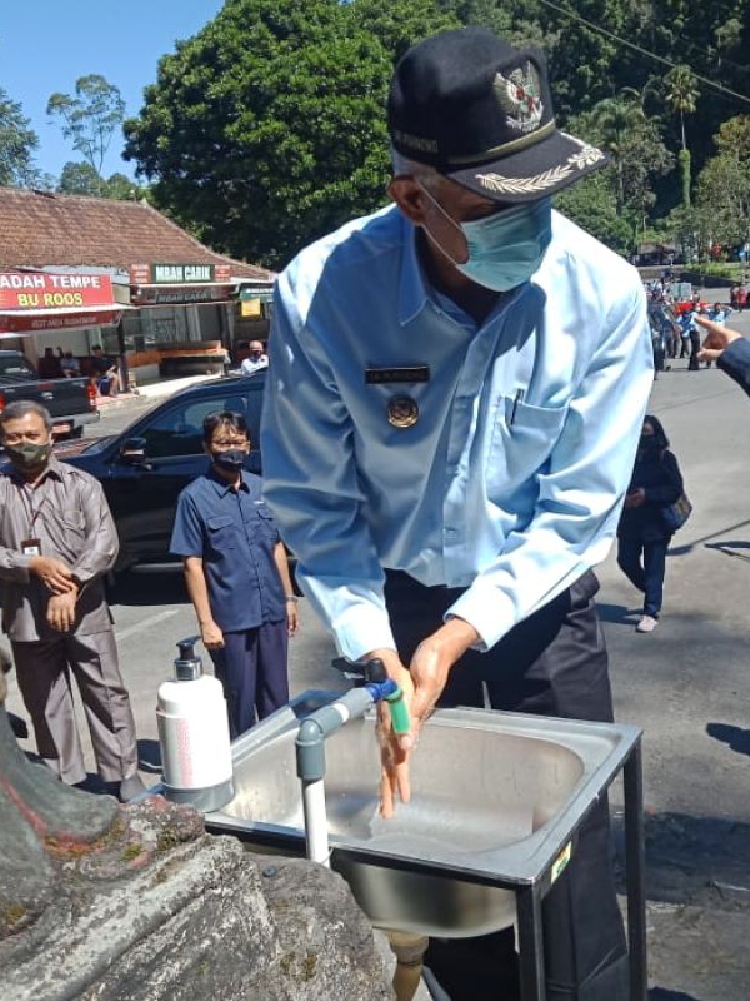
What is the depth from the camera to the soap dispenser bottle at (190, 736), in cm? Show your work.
Opposite edges: (185, 638), (201, 813)
Real span across the view ≈ 31.8 cm
Span in pixels = sqrt((201 - 185)^2 + (813 - 638)^2) = 176 px
Focal length ≈ 1050 px
Depth = focal length * real span / span in pixels = 1050 * 31.8 / 176 = 189.7 cm
